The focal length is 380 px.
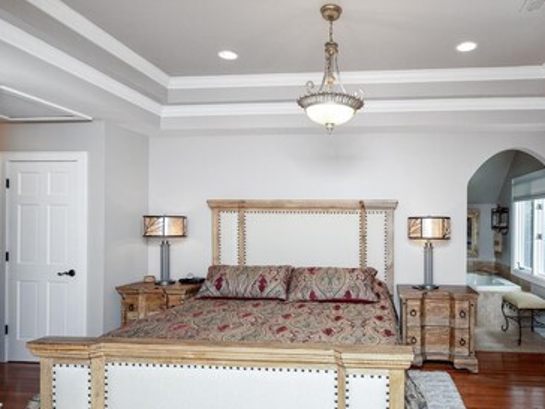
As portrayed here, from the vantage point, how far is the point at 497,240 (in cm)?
739

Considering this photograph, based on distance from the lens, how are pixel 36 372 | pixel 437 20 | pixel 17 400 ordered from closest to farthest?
pixel 437 20
pixel 17 400
pixel 36 372

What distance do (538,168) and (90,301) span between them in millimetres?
6256

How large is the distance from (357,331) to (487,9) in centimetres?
237

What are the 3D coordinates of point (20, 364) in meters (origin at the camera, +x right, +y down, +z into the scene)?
(-2.38, 1.58, 4.24)

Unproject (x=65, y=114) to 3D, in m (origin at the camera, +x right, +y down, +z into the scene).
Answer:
(-1.81, -0.80, 3.96)

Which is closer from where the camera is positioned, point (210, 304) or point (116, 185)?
point (210, 304)

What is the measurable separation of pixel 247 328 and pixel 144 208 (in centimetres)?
251

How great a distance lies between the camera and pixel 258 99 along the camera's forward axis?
13.2ft

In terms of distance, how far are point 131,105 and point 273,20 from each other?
1.74 metres

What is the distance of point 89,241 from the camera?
13.3 feet

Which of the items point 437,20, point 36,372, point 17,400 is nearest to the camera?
point 437,20

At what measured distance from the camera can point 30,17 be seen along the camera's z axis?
2.84m

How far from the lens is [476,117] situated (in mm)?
3504

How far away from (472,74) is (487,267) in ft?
18.5

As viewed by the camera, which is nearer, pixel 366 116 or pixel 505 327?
pixel 366 116

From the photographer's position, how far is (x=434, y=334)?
342 centimetres

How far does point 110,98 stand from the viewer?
367 centimetres

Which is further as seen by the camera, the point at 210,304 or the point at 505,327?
the point at 505,327

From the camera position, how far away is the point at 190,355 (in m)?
2.10

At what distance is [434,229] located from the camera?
3564mm

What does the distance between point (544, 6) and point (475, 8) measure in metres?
0.46

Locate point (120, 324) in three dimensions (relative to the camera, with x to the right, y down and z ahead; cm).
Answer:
(-149, 124, 426)
